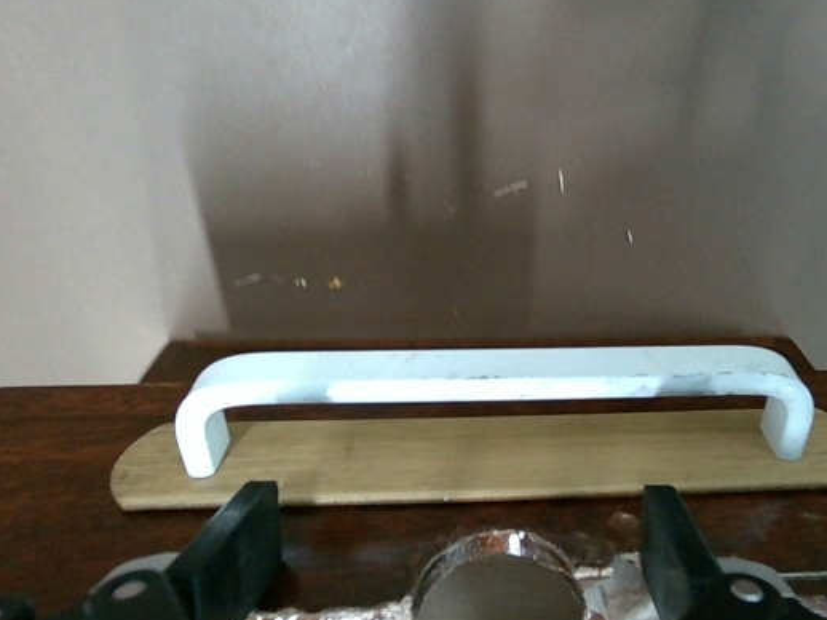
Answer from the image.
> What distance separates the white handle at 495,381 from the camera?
163 millimetres.
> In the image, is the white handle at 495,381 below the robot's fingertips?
No.
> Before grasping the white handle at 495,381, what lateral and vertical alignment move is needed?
Right 9 millimetres; up 32 millimetres.
